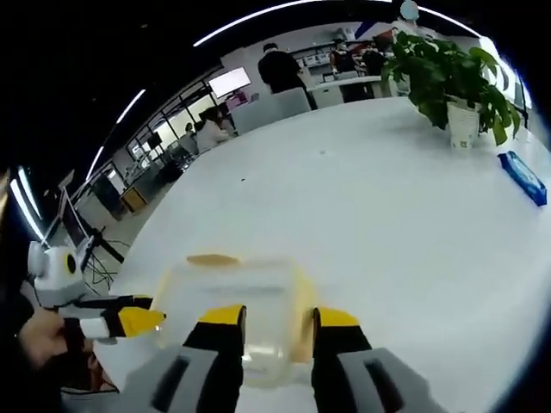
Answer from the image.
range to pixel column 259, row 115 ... 0.857 m
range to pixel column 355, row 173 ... 0.309 m
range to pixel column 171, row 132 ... 3.701 m
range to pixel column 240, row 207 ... 0.373 m
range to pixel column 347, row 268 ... 0.190 m
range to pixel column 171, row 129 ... 3.636 m
